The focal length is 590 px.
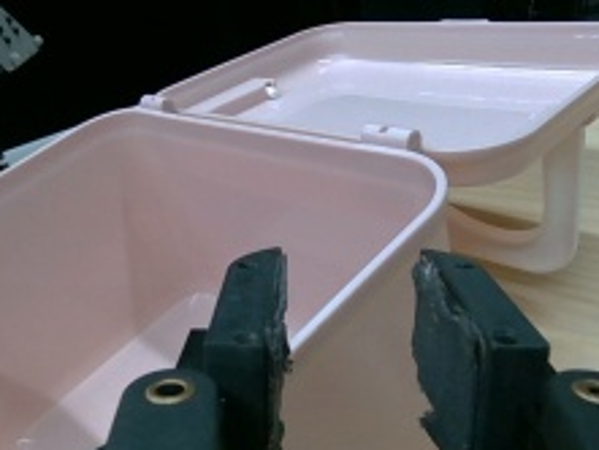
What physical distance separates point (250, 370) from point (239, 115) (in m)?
0.287

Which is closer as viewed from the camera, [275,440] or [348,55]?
[275,440]

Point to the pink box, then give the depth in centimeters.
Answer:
(134, 272), 33.8 centimeters

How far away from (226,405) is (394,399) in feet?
0.372

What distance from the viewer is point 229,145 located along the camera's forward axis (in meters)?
0.256

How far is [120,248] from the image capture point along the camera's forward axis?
12.94 inches

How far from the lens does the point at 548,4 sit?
1.860 m

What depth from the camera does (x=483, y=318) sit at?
78 millimetres

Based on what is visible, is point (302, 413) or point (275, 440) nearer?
point (275, 440)

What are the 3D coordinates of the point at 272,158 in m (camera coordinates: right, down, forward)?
(-0.011, -0.026, 0.240)

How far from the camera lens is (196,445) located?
0.193 ft

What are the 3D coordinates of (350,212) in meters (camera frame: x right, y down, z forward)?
(0.019, -0.004, 0.221)

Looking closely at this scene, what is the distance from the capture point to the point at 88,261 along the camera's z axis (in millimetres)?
316

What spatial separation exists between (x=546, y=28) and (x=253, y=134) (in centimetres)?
16.7

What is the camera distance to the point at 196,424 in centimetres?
6.3

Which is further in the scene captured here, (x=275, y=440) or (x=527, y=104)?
(x=527, y=104)

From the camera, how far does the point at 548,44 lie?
11.82 inches

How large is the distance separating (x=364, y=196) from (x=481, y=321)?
135 mm
